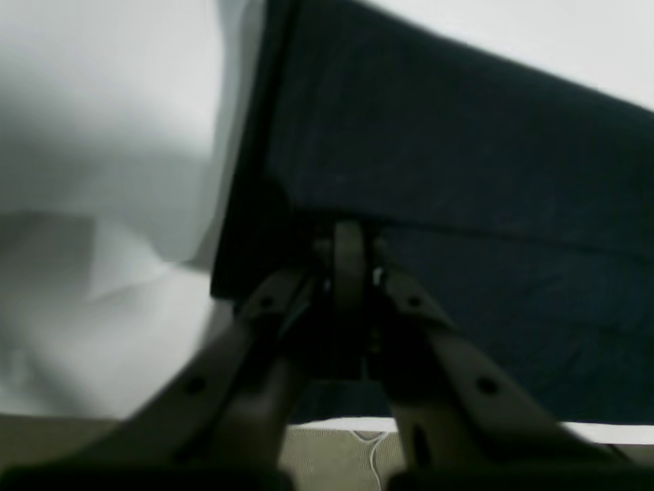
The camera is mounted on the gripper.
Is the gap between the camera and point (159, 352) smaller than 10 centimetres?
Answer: no
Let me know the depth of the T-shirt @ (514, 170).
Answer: roughly 14.6 centimetres
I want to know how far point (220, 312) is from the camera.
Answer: roughly 16.3 centimetres
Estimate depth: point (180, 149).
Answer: roughly 14.4 centimetres
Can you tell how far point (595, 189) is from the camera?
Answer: roughly 15.3 centimetres
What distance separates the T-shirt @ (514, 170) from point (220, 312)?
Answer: roughly 13.6 centimetres
